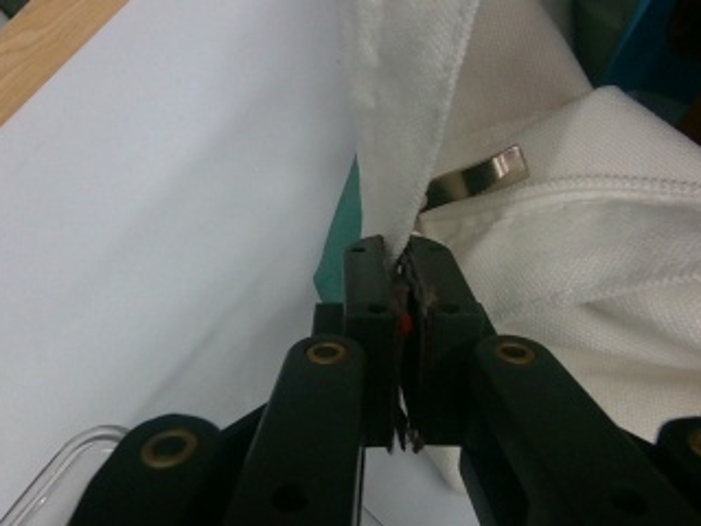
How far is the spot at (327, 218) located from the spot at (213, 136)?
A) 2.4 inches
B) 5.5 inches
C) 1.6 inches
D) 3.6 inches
A)

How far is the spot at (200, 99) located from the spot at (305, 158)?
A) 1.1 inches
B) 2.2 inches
B)

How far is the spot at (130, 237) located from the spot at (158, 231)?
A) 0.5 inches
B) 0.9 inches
A)

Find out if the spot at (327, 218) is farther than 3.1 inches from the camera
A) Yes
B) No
A)

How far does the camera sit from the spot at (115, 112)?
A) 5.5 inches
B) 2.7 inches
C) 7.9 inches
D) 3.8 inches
C)

